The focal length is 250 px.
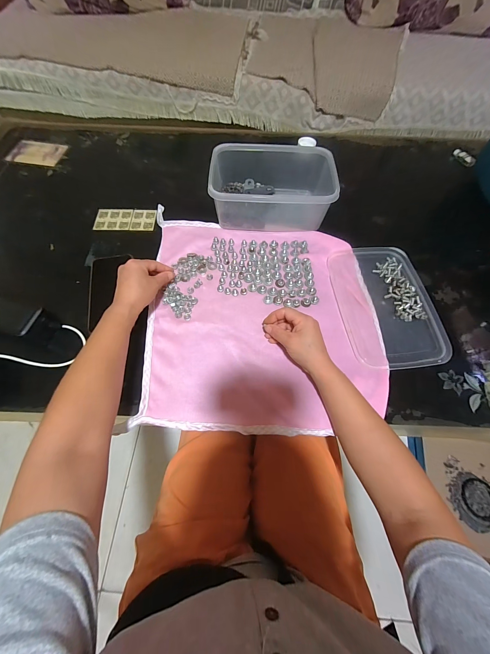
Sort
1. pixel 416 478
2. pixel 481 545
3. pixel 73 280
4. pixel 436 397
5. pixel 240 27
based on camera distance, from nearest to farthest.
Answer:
1. pixel 416 478
2. pixel 436 397
3. pixel 73 280
4. pixel 481 545
5. pixel 240 27

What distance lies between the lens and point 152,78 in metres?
0.903

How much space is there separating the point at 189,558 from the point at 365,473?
0.865ft

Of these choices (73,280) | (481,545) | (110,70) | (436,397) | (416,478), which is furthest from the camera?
(110,70)

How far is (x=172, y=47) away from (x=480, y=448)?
179.9 cm

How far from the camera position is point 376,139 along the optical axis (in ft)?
2.176

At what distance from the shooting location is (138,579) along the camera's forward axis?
1.158 ft

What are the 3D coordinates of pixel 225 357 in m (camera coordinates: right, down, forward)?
(-0.032, 0.050, 0.411)

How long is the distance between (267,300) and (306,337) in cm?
12.1

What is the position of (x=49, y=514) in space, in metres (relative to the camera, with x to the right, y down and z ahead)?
(-0.150, 0.144, 0.192)

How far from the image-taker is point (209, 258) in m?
0.493

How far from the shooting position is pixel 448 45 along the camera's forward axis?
0.980 m

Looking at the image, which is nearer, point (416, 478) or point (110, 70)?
point (416, 478)

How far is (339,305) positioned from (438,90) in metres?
1.042

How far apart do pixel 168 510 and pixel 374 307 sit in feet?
1.552

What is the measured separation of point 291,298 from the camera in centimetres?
45.5

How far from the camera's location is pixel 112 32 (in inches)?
39.02

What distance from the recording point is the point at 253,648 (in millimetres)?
203

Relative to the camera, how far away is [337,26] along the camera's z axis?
1.068 meters

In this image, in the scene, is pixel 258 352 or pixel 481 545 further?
pixel 481 545

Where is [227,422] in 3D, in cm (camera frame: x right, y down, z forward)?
(-2.5, 14.2, 37.1)

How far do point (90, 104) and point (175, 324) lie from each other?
1145 millimetres

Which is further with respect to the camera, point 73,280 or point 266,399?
point 73,280
